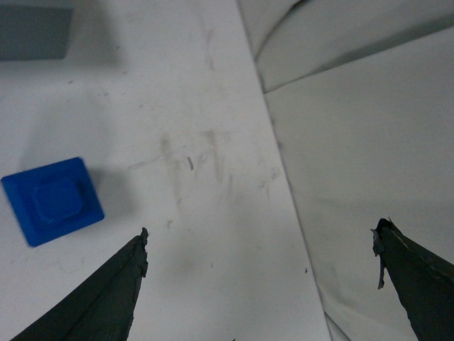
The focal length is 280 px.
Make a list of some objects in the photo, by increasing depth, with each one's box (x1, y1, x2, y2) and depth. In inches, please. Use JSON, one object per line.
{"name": "blue plastic block", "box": [1, 158, 104, 247], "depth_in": 6.3}
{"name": "white fabric curtain", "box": [239, 0, 454, 341], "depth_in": 9.7}

